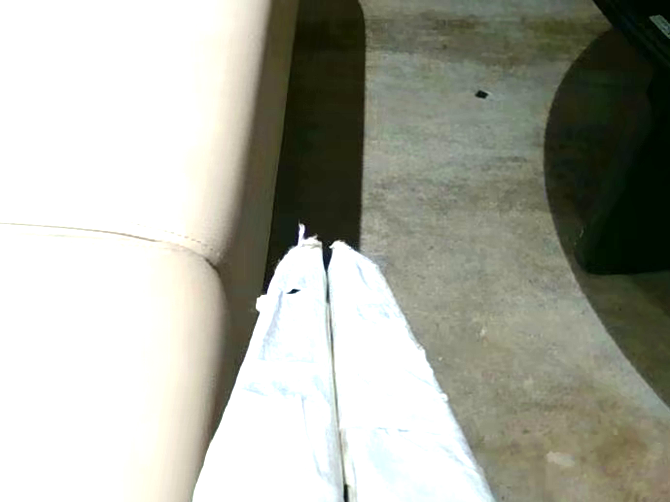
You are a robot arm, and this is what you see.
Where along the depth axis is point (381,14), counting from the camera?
1221 millimeters
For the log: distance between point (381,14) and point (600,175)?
502 millimeters
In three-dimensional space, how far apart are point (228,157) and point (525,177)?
686 millimeters
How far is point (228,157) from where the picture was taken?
413 millimeters
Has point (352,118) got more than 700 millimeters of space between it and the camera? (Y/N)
Y
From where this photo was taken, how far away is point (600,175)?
1007 millimeters
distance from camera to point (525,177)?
998 millimeters
